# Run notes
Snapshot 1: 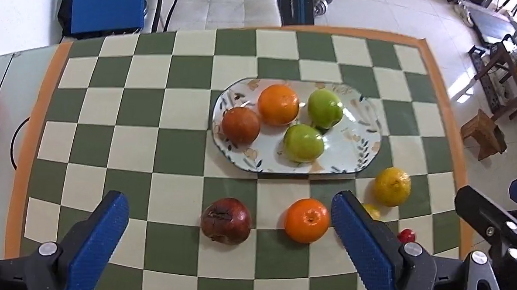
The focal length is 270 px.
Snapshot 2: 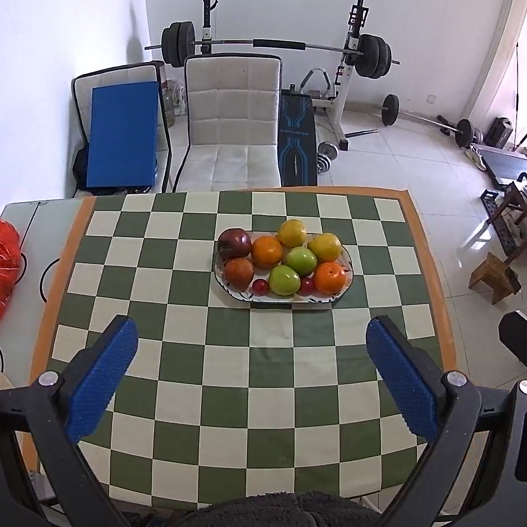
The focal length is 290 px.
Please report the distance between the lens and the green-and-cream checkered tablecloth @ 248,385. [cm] 45.4 cm
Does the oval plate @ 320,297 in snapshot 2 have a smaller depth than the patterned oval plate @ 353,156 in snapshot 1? No
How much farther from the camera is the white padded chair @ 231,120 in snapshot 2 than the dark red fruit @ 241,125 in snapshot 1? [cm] 83.8 cm
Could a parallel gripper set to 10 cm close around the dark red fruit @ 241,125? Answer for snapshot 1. Yes
